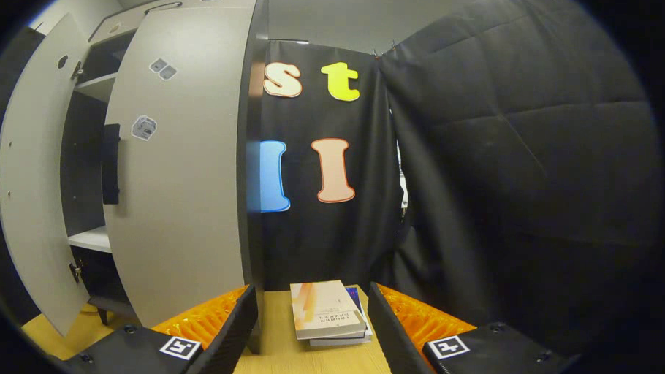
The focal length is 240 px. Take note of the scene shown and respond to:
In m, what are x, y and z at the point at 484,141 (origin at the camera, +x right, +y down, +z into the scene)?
(0.505, -0.169, 0.636)

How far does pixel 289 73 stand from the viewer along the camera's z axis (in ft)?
3.32

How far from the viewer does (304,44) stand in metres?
1.09

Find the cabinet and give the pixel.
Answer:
(96, 140)

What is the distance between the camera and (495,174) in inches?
23.88

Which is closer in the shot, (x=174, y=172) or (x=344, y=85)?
(x=174, y=172)

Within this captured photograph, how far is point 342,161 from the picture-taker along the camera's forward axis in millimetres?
1052

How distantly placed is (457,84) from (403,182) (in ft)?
1.96

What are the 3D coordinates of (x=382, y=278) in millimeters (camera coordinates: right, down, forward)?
(258, 516, 1065)

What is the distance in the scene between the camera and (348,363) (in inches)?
17.13

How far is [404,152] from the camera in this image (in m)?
1.07

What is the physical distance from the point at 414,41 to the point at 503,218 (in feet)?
3.28

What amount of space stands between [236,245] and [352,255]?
0.74m

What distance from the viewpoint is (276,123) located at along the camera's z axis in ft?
3.14

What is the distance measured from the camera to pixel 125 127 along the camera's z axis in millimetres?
299

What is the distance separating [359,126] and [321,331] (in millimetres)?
992

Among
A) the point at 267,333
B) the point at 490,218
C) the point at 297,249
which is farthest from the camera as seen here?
the point at 297,249

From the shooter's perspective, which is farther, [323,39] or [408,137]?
[323,39]
